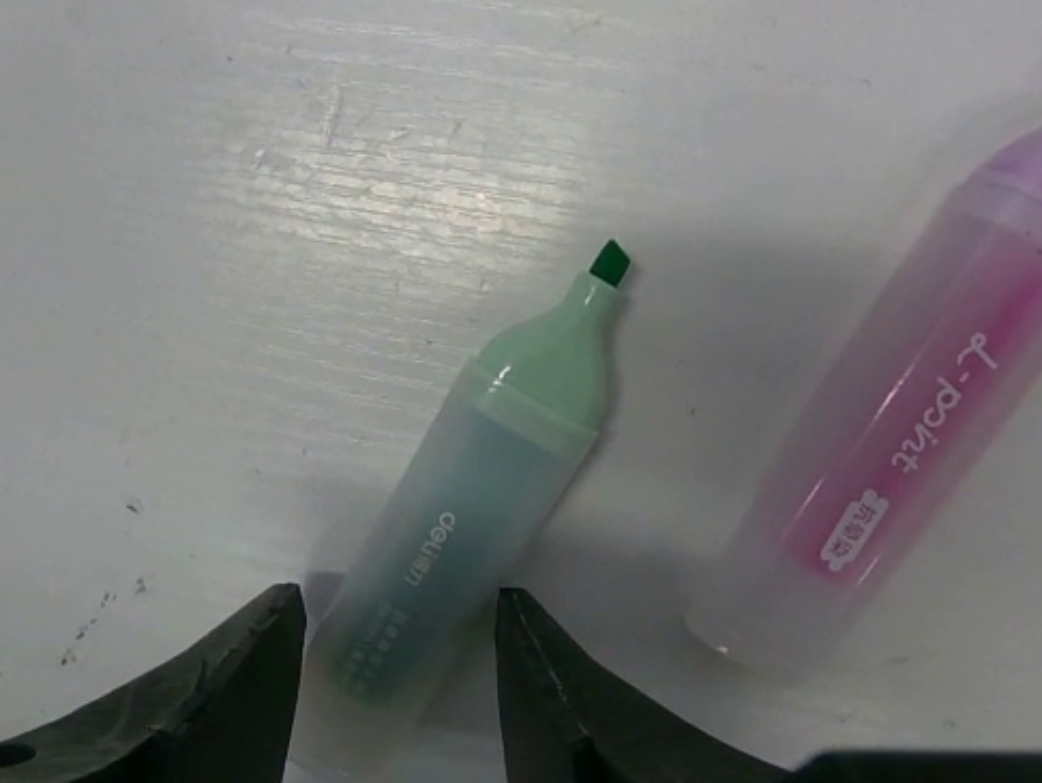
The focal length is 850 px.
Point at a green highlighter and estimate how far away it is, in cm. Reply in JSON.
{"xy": [517, 427], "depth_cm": 13.8}
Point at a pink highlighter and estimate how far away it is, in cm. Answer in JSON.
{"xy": [993, 288], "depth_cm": 11.8}
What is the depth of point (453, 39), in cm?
12.8
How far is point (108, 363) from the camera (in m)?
0.150
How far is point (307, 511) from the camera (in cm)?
15.0
